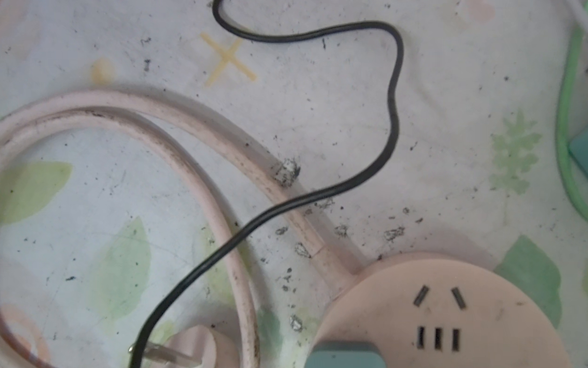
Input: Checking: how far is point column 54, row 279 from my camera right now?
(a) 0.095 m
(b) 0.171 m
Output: b
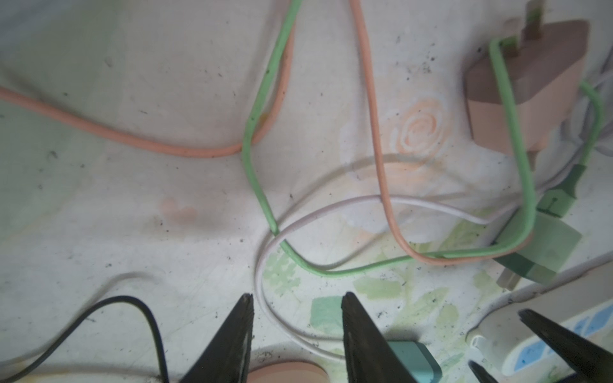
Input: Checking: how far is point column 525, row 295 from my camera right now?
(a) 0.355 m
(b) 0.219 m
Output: b
